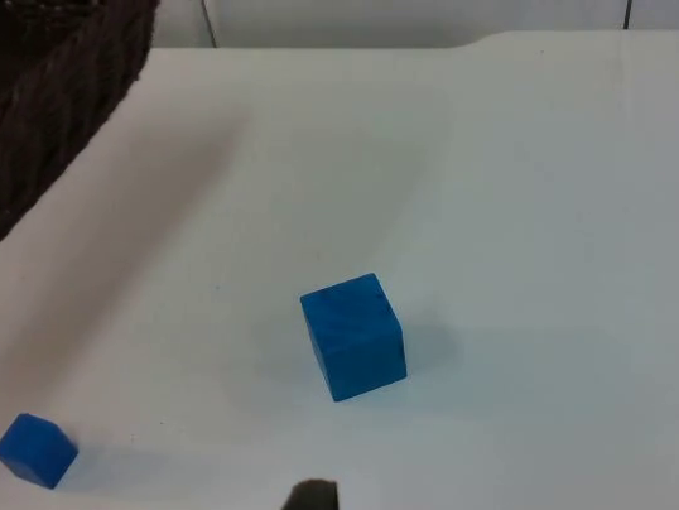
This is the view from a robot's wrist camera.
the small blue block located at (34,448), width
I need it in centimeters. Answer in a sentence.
The small blue block located at (34,448) measures 4.0 centimeters across.
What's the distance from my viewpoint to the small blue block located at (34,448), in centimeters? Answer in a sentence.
The distance from the camera to the small blue block located at (34,448) is 43.7 centimeters.
